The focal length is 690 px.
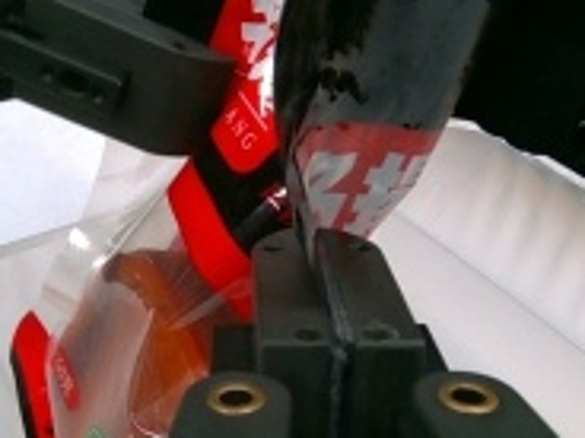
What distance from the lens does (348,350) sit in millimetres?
77

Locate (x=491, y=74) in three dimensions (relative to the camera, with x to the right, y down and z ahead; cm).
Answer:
(45.7, -33.4, 163.5)

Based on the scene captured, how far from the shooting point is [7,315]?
19.7cm

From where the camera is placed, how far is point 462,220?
11.41 inches

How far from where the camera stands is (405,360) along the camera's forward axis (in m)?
0.077

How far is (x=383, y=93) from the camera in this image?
101 mm

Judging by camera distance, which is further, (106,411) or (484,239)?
(484,239)

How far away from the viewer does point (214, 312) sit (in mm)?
122

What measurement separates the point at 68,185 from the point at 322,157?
0.954 ft

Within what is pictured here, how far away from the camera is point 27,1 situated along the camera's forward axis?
12.2 centimetres

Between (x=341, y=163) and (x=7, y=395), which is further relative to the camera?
(x=7, y=395)

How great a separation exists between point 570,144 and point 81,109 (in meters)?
1.594

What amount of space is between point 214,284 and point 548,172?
180mm

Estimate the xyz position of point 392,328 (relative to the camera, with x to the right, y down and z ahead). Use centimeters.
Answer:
(1.1, 1.3, 8.0)

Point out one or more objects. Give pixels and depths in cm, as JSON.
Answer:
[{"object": "tub", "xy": [583, 277], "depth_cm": 25.6}, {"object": "pouch", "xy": [367, 80], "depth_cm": 9.9}]

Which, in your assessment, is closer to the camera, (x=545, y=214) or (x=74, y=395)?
(x=74, y=395)

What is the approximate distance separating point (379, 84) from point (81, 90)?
0.187ft

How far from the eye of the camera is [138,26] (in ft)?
0.414
